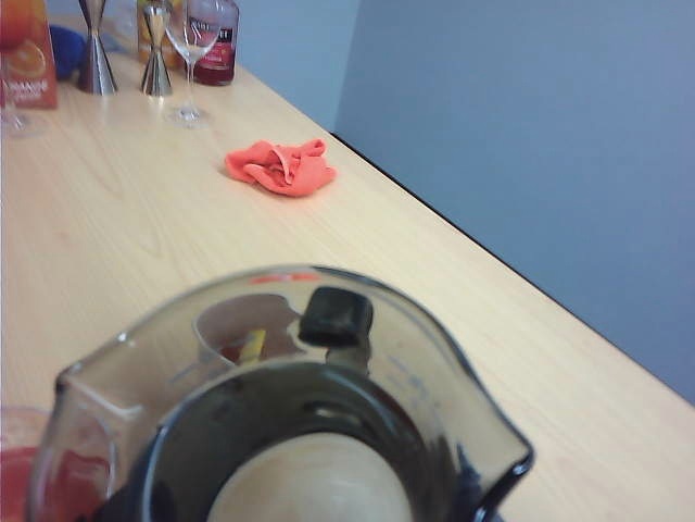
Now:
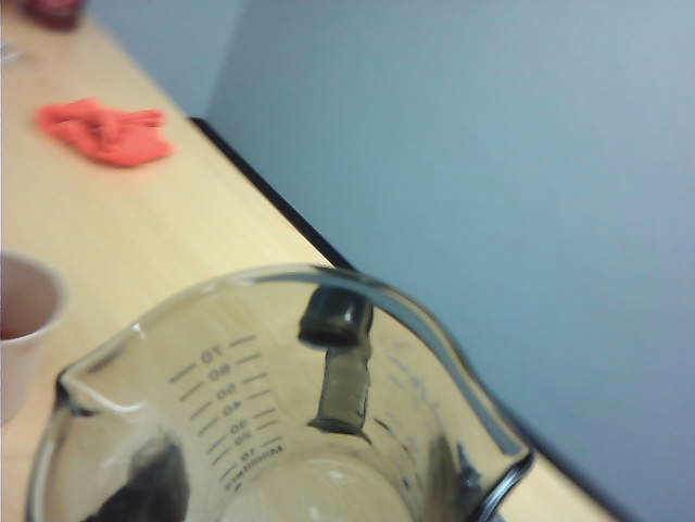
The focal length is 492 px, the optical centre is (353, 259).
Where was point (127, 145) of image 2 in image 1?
[302, 176]
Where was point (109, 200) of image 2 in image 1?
[296, 230]
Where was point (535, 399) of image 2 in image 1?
out of view
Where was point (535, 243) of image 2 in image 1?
out of view
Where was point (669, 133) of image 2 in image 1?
out of view
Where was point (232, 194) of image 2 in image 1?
[396, 204]
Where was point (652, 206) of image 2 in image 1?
out of view
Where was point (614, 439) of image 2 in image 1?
out of view
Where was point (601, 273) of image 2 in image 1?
out of view
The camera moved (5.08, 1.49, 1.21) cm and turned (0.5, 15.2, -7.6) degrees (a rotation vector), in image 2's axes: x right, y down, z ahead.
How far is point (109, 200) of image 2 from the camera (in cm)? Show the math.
Same point in image 1: (296, 230)
Lens distortion: small
Corrected for the turn = (296, 230) rotated by (-0.5, -15.2, 7.6) degrees = (161, 216)
Disparity in x = 161 - 109 = 52 px
Pixels from centre = 161 - 353 = -192 px
Depth = (focal length * move right - pixels from centre * move ahead) / disparity = (492 * 5.08 - (-192) * 1.21) / 52 = (2499.36 - (-232.32)) / 52 = 2731.68 / 52 = 52.5 cm
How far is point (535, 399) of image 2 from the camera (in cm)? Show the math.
Same point in image 1: out of view, so can't triangulate
Estimated depth: about 119.3 cm
